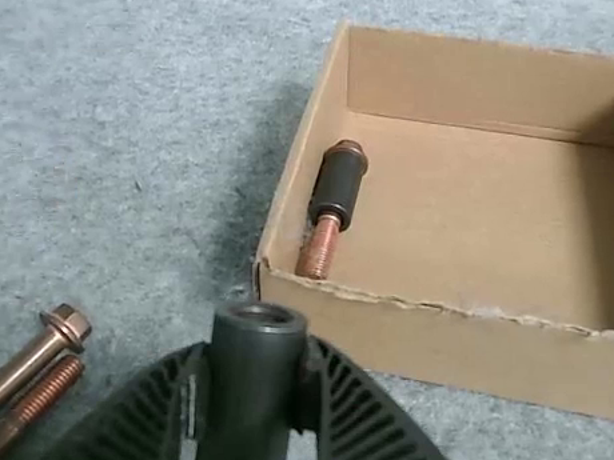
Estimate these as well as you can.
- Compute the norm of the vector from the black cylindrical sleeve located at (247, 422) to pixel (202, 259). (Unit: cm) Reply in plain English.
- A string stretched from the black cylindrical sleeve located at (247, 422) to pixel (202, 259) would measure 14.3 centimeters.
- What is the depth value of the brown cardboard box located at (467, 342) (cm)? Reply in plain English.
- The brown cardboard box located at (467, 342) has a depth from the camera of 18.7 centimeters.
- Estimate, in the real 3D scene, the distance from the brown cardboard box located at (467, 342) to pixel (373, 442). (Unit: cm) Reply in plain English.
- Measured in 3D, the distance from the brown cardboard box located at (467, 342) to pixel (373, 442) is 10.4 centimeters.
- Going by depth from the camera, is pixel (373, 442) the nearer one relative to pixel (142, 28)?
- Yes.
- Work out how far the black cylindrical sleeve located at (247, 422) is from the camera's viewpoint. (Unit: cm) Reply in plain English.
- In this image, the depth of the black cylindrical sleeve located at (247, 422) is roughly 10.8 centimeters.
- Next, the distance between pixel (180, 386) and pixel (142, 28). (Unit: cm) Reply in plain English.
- Pixel (180, 386) and pixel (142, 28) sit about 32.0 centimeters from each other.
